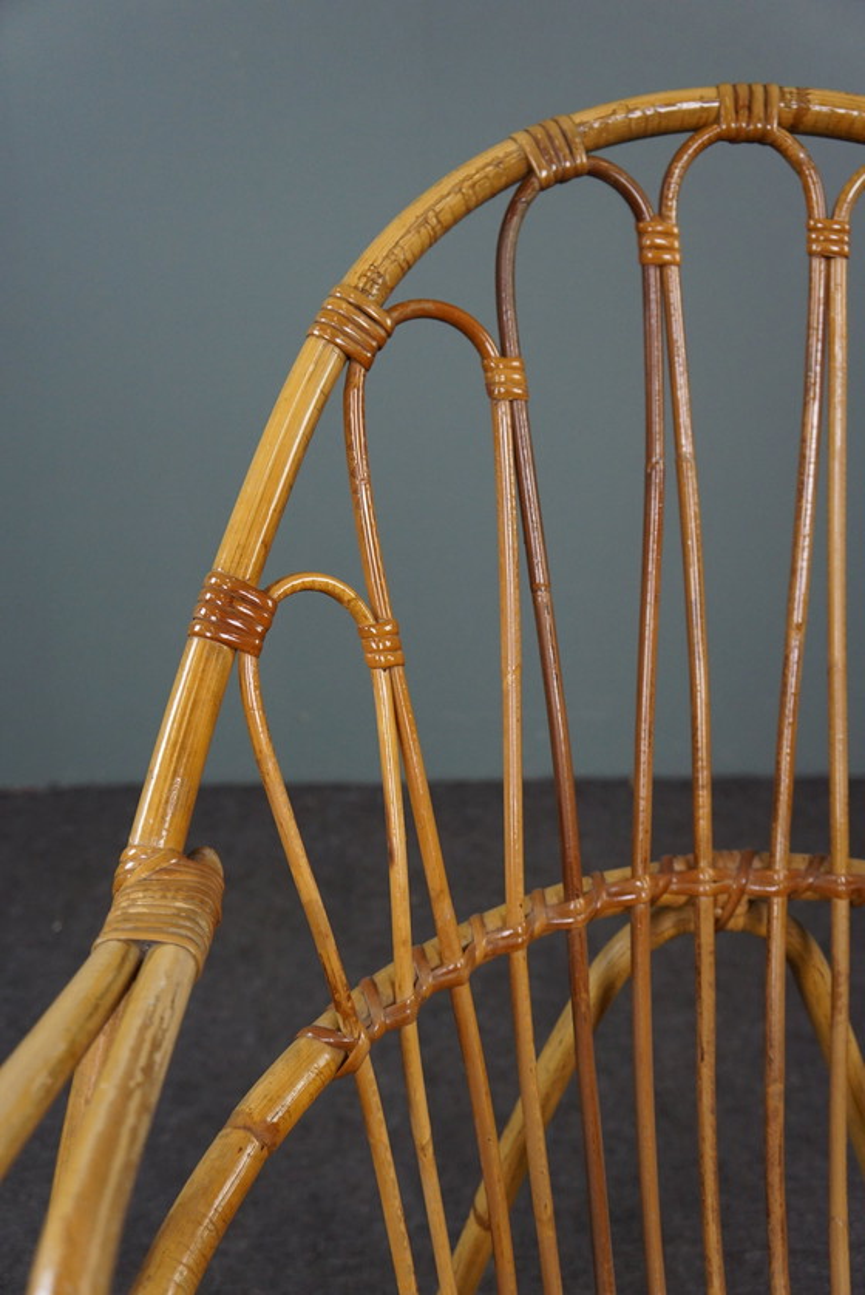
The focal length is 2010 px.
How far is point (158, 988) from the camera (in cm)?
71.9
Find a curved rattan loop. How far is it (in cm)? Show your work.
Pixel: (281, 795)
Endpoints: (286, 577), (351, 1068)
Apparent span = √((351 − 286)² + (1068 − 577)²) = 495 px
Real span ≈ 20.6 cm
Distance from the camera = focal length × real span ÷ apparent span = 2010 × 20.6 ÷ 495 = 83.6 cm
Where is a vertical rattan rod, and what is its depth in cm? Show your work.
Pixel: (788, 759)
Endpoints: (773, 1284), (811, 257)
Apparent span = √((811 − 773)² + (1284 − 257)²) = 1028 px
Real span ≈ 50.1 cm
Distance from the camera = focal length × real span ÷ apparent span = 2010 × 50.1 ÷ 1028 = 98.0 cm
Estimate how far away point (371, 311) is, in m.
0.872
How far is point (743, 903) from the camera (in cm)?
99.6
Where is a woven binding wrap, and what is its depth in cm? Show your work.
Pixel: (166, 900)
Endpoints: (111, 904), (221, 898)
Apparent span = √((221 − 111)² + (904 − 898)²) = 110 px
Real span ≈ 4.2 cm
Distance from the camera = focal length × real span ÷ apparent span = 2010 × 4.2 ÷ 110 = 76.7 cm
